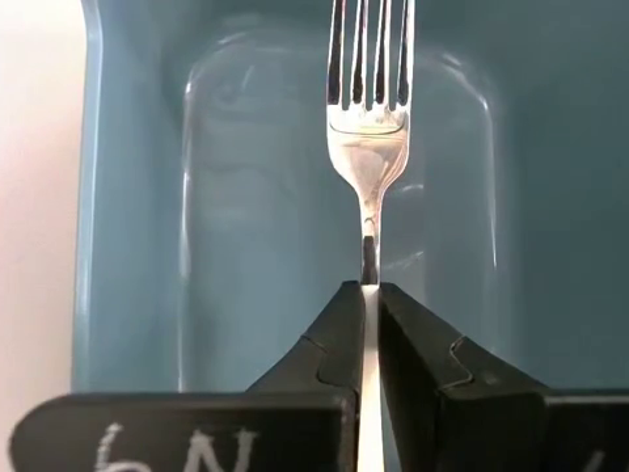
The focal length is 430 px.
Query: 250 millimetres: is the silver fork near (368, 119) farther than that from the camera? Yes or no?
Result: No
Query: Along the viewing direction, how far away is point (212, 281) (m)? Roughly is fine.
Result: 0.15 metres
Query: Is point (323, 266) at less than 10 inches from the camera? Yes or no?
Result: Yes
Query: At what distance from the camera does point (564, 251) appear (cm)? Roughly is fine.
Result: 14 centimetres
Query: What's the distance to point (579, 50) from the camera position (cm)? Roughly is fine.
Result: 13 centimetres
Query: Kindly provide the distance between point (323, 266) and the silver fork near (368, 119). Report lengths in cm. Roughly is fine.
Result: 7 centimetres
